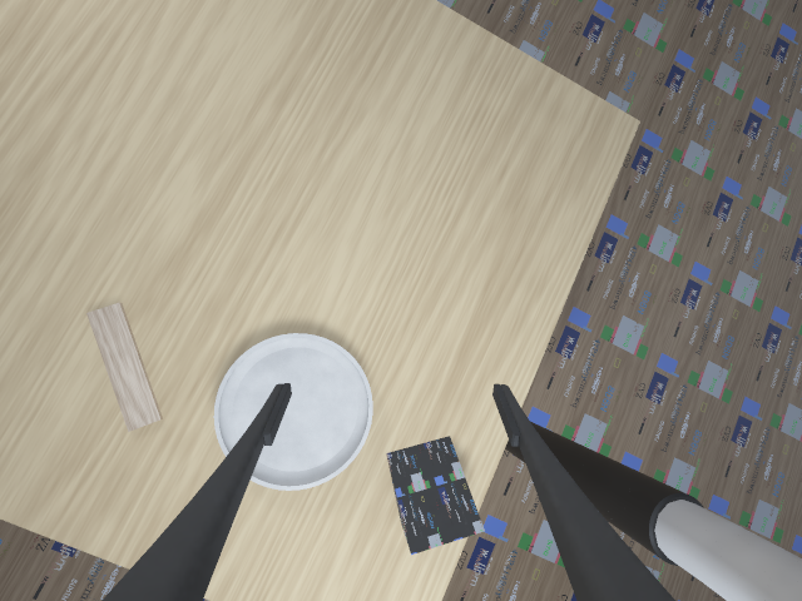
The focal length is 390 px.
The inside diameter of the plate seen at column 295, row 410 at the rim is 167 mm.
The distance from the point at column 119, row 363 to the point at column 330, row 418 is 240 mm.
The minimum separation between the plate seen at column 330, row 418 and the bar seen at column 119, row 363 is 59 mm.
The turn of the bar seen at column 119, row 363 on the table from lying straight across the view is 69 deg.
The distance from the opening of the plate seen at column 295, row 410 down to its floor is 12 mm.
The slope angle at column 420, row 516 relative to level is 39 deg.
